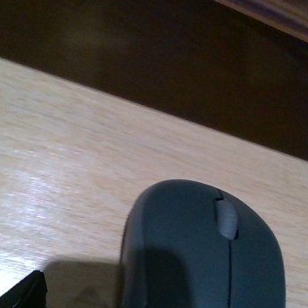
Estimate the sideways and vertical offset of the paler wood board seen at <8, 167> from the gripper's line of sight.
Answer:
Left by 6.2 centimeters / up by 1.9 centimeters
Along the approach direction, how far is the paler wood board seen at <8, 167> past the fingertips?
Answer:
~4.1 centimeters
